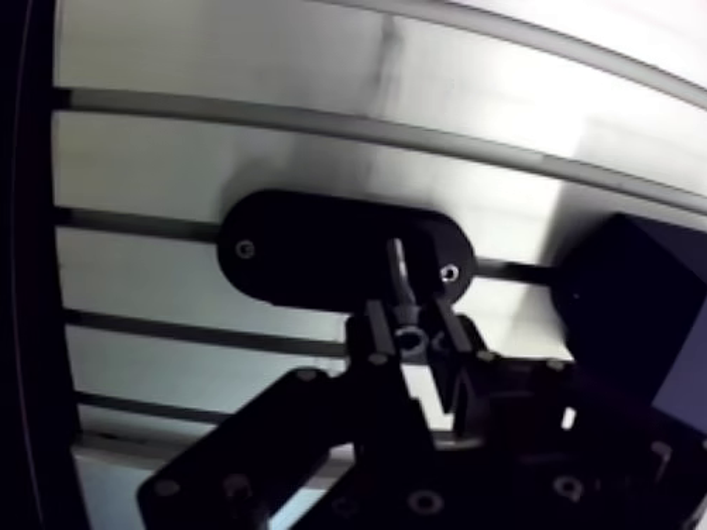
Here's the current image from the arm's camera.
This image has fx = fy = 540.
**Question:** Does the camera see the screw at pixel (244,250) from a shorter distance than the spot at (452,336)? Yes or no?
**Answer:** no

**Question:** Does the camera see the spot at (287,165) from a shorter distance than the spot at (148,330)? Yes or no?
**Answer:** yes

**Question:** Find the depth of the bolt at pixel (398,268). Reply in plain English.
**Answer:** The bolt at pixel (398,268) lies at roughly 195 millimeters from the camera.

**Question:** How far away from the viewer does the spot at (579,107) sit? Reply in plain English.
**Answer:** From the lens, the spot at (579,107) is about 202 millimeters away.

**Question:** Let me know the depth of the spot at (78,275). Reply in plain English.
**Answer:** The camera sees the spot at (78,275) at a depth of 213 millimeters.

